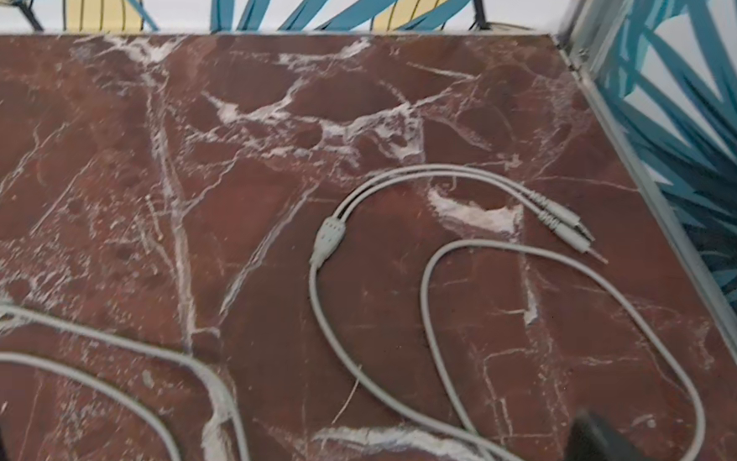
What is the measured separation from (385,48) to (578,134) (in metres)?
0.172

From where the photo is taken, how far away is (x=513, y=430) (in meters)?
0.343

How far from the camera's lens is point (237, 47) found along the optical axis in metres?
0.477

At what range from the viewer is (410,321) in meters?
0.365

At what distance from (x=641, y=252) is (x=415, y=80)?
0.663ft

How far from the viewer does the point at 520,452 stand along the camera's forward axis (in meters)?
0.337

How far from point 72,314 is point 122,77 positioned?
7.88 inches

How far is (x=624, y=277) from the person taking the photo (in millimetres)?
408

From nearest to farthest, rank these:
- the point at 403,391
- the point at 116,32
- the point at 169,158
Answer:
1. the point at 403,391
2. the point at 169,158
3. the point at 116,32

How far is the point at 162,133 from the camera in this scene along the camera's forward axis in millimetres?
413

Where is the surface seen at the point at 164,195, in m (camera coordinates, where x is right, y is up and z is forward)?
(-0.145, 0.023, 0.384)

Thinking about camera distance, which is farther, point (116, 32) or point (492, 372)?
point (116, 32)

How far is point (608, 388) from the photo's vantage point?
36.5 cm

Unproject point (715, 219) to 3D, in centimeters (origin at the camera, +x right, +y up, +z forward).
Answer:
(25.2, 1.4, 47.3)

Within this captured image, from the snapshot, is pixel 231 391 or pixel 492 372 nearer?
pixel 231 391

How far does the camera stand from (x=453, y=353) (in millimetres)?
360

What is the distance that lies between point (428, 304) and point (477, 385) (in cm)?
4.8

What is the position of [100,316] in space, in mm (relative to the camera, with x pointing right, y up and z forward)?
(-161, -47, 332)

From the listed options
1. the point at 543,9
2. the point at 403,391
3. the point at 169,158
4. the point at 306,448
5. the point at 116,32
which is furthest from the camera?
the point at 543,9

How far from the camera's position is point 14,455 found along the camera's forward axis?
28.8 cm

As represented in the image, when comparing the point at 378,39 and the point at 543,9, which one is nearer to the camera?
the point at 378,39

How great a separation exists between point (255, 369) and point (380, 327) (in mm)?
78

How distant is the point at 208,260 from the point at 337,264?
83 millimetres
